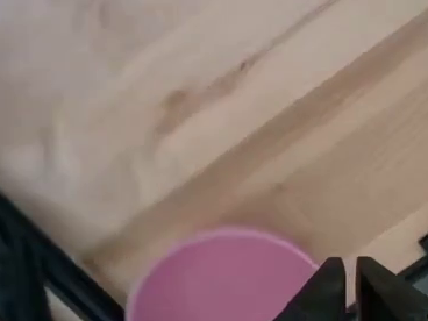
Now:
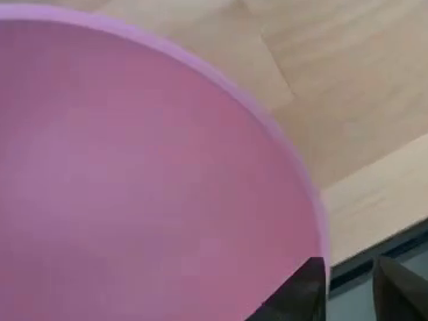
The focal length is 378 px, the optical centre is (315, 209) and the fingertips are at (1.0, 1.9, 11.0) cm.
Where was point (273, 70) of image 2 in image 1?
[300, 214]
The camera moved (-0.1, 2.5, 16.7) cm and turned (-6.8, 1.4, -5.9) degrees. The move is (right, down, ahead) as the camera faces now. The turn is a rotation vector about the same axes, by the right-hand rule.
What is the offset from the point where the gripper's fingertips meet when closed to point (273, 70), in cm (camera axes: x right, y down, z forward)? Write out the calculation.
Same point in image 1: (300, 214)
Lens distortion: small
Without the rotation = (300, 214) rotated by (6.8, -1.4, 5.9) degrees = (293, 167)
Disparity in y = 167 - 70 = 97 px
Pixels from centre = 167 - 209 = -42 px
Depth = (focal length × move down - pixels from centre × move ahead) / disparity = (378 × 2.5 - (-42) × 16.7) / 97 = (945 - (-701.4)) / 97 = 1646.4 / 97 = 17.0 cm
Right of the camera = (x - centre x) × depth / focal length = (273 - 315) × 17.0 / 378 = -1.9 cm
Down from the camera = (y - centre y) × depth / focal length = (70 - 209) × 17.0 / 378 = -6.3 cm
Offset = (right, down, depth) - fingertips = (-1.9, -6.3, 17.0) - (1.0, 1.9, 11.0) = (-2.9, -8.2, 6.0) cm
Would closing now pinch that exact spot? no
